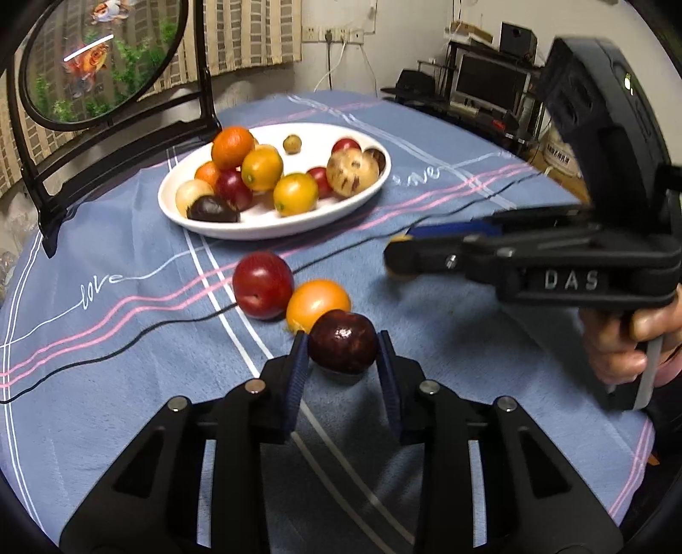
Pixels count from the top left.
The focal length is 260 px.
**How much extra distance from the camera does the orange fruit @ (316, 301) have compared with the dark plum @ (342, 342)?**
39 mm

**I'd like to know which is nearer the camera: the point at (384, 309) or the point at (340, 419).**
The point at (340, 419)

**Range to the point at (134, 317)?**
149 mm

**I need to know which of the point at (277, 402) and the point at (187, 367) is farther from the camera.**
The point at (187, 367)

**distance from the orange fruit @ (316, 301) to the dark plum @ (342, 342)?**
43 mm

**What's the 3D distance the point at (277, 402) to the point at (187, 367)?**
100 mm

